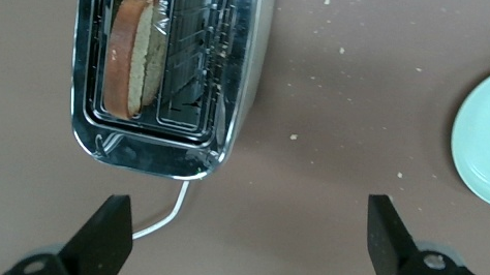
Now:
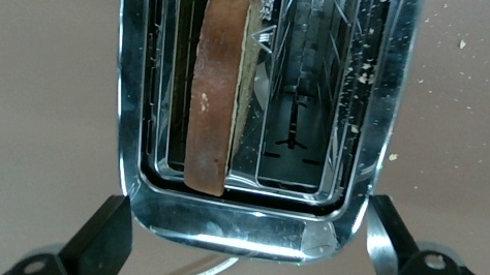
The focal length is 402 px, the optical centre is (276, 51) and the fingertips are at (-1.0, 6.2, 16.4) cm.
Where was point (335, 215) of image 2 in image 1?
[207, 144]
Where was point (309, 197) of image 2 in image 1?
[191, 132]
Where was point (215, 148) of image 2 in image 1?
[120, 84]
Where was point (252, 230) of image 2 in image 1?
[155, 153]
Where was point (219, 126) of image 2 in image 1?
[122, 70]
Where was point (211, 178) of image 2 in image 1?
[119, 104]
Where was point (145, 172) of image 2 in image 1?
[88, 112]
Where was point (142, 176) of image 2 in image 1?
[85, 114]
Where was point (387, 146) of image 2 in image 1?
[241, 99]
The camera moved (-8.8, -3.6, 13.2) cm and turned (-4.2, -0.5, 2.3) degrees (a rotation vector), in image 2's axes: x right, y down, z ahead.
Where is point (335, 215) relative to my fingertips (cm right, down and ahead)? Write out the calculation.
Match in image 1: (207, 144)
Lens distortion: small
With the camera's turn undone = (207, 144) rotated by (4.2, 0.5, -2.3) degrees = (215, 116)
Shift in x = 215 - 335 = -120 px
Pixels from centre = 215 - 276 = -61 px
Depth = (focal length * move right - pixels from centre * move ahead) / shift = (402 * (-8.8) - (-61) * 13.2) / (-120) = (-3537.6 - (-805.2)) / (-120) = -2732.4 / (-120) = 22.8 cm
Right of the camera = (x - centre x) * depth / focal length = (335 - 276) * 22.8 / 402 = 3.3 cm
Down from the camera = (y - centre y) * depth / focal length = (215 - 51) * 22.8 / 402 = 9.3 cm
Offset = (right, down, depth) - fingertips = (3.3, 9.3, 22.8) - (-1.0, 6.2, 16.4) = (4.3, 3.1, 6.4) cm
If I closed now, would that point be between the fingertips? no
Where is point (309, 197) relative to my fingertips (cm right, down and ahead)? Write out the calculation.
Match in image 1: (191, 132)
Lens distortion: small
With the camera's turn undone = (191, 132) rotated by (4.2, 0.5, -2.3) degrees = (198, 105)
Shift in x = 198 - 309 = -111 px
Pixels from centre = 198 - 276 = -78 px
Depth = (focal length * move right - pixels from centre * move ahead) / shift = (402 * (-8.8) - (-78) * 13.2) / (-111) = (-3537.6 - (-1029.6)) / (-111) = -2508 / (-111) = 22.6 cm
Right of the camera = (x - centre x) * depth / focal length = (309 - 276) * 22.6 / 402 = 1.9 cm
Down from the camera = (y - centre y) * depth / focal length = (197 - 51) * 22.6 / 402 = 8.2 cm
Offset = (right, down, depth) - fingertips = (1.9, 8.2, 22.6) - (-1.0, 6.2, 16.4) = (2.9, 2.0, 6.2) cm
If I closed now, would that point be between the fingertips? no
